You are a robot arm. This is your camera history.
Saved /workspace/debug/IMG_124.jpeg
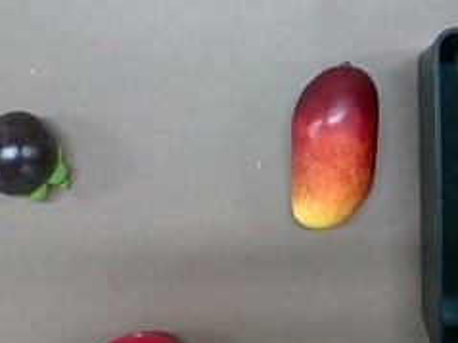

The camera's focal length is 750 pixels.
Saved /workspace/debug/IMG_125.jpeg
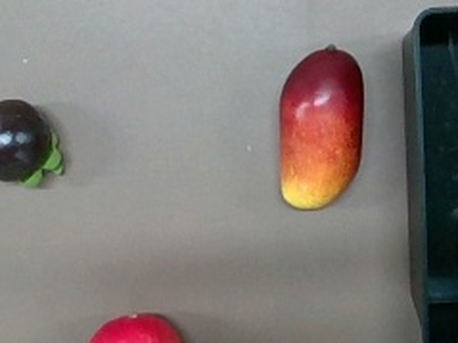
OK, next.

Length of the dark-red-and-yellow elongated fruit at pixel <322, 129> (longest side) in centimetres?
11.7 centimetres

